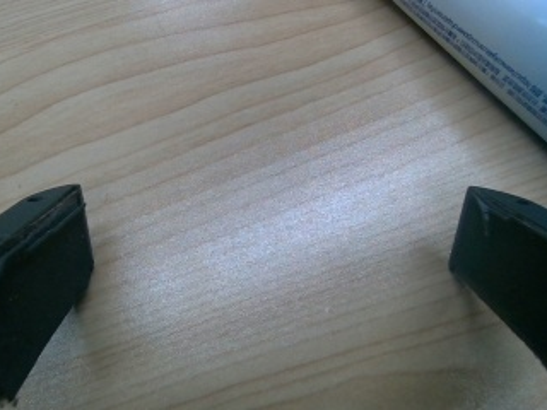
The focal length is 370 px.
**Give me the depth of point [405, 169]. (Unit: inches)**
4.5 inches

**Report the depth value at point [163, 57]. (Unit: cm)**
12.3 centimetres

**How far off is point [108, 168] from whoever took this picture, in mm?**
106 millimetres

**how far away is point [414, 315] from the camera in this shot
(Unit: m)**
0.098 metres

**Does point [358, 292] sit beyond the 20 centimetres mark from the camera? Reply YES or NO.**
NO

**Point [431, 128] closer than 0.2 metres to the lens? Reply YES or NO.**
YES

